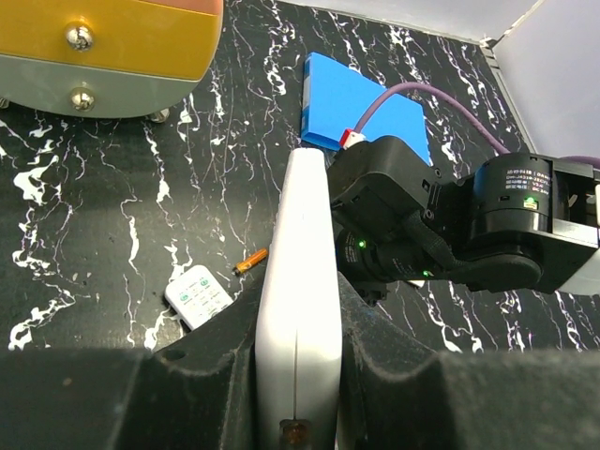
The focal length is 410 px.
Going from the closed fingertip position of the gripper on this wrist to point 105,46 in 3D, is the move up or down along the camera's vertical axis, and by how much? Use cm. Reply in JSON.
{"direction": "up", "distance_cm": 17.6}

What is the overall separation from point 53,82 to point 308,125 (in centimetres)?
30.2

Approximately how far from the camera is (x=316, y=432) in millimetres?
77

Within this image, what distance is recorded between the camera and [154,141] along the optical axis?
47.7 cm

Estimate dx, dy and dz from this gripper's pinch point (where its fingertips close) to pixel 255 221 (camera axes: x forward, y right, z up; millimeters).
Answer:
(338, -53, 23)

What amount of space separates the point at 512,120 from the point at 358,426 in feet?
2.949

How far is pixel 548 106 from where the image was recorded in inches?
33.29

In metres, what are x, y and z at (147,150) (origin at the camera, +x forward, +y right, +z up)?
(0.469, -0.175, 0.086)

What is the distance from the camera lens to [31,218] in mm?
390

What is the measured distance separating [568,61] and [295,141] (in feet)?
2.094

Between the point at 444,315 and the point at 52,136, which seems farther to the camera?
the point at 444,315

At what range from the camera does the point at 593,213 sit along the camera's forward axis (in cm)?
23.4

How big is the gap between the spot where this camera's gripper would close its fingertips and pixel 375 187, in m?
0.128

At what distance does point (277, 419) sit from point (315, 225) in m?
0.051

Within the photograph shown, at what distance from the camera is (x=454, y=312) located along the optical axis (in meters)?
0.554

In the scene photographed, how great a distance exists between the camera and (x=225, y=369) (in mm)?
68

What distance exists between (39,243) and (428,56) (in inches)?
29.03

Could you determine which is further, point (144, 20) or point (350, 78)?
point (350, 78)

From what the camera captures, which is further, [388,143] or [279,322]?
[388,143]

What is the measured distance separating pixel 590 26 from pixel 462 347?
68.5cm

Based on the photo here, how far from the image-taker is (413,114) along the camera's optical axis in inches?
27.16

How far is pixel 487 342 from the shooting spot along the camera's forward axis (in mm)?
556

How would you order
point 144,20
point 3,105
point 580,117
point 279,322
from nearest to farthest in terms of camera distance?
point 279,322
point 144,20
point 3,105
point 580,117

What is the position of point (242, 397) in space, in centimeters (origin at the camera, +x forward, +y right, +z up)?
(8.1, -1.1, -3.4)

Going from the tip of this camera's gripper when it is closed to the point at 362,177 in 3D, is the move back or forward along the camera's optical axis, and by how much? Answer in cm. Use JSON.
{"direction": "forward", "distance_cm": 10.8}

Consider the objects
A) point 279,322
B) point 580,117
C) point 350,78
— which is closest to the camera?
point 279,322

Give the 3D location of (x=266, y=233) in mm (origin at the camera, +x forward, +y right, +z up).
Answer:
(487, -39, -11)
